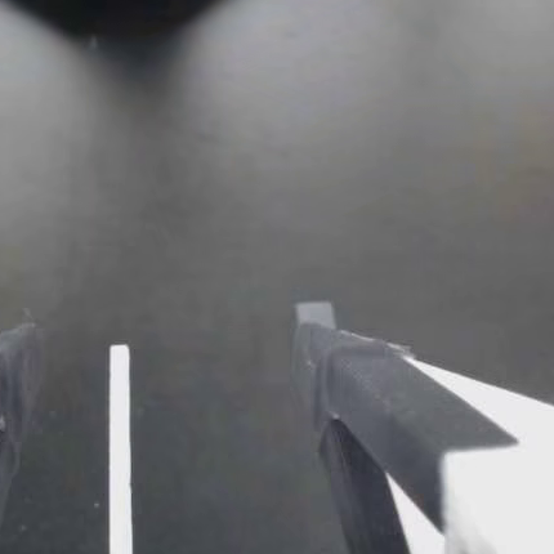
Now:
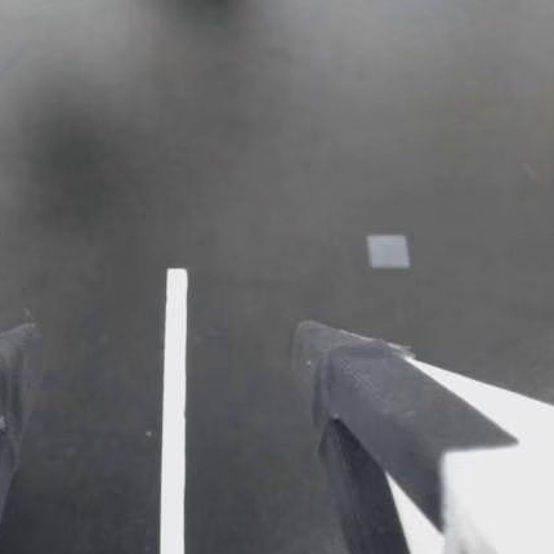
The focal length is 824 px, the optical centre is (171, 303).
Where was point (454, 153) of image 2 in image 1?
[372, 222]
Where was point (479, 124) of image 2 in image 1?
[395, 193]
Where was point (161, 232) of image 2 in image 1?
[103, 312]
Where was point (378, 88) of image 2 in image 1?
[300, 165]
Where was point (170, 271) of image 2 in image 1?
[113, 347]
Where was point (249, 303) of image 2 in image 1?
[187, 374]
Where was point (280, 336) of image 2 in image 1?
[217, 404]
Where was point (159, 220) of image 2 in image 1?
[100, 301]
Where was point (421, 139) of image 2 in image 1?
[342, 211]
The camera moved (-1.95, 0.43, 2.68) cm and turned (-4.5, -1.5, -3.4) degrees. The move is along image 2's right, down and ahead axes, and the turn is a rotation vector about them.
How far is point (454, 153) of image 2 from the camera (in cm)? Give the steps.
Same point in image 1: (372, 222)
Lens distortion: small
With the camera's turn undone = (372, 222) rotated by (4.5, 1.5, 3.4) degrees = (404, 168)
Shift in x = 404 - 454 = -50 px
Pixels from centre = 404 - 171 = 233 px
Depth = (focal length · move right - pixels from centre · move ahead) / shift = (824 · (-1.95) - 233 · 2.68) / (-50) = (-1606.8 - 624.44) / (-50) = -2231.24 / (-50) = 44.6 cm
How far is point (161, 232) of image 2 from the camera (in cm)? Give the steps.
Same point in image 1: (103, 312)
Lens distortion: small
With the camera's turn undone = (103, 312) rotated by (4.5, 1.5, 3.4) degrees = (126, 244)
Shift in x = 126 - 161 = -35 px
Pixels from centre = 126 - 171 = -45 px
Depth = (focal length · move right - pixels from centre · move ahead) / shift = (824 · (-1.95) - (-45) · 2.68) / (-35) = (-1606.8 - (-120.6)) / (-35) = -1486.2 / (-35) = 42.5 cm
